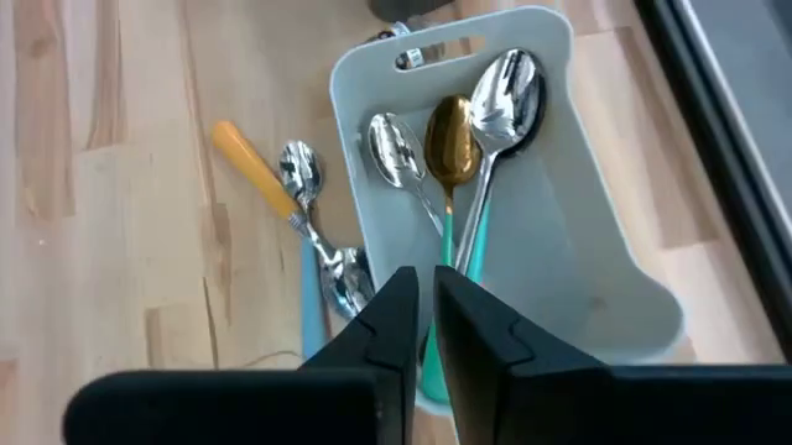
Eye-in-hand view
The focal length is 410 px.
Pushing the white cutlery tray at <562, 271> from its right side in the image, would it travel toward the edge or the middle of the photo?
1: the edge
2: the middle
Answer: 2
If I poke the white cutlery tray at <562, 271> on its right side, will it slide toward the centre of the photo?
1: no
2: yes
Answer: 2
